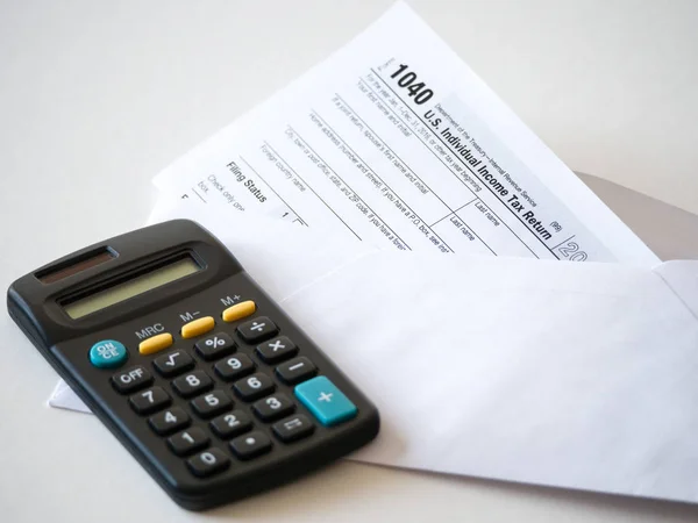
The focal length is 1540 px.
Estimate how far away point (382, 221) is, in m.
0.594
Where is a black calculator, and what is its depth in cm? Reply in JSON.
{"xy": [192, 363], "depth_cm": 52.4}
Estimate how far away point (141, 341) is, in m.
0.532
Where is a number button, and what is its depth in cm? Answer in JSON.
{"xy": [232, 424], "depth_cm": 50.1}
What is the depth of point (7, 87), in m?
0.731
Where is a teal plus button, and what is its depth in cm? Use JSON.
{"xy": [325, 401], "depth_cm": 51.2}
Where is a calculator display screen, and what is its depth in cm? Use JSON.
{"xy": [132, 287], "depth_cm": 55.7}
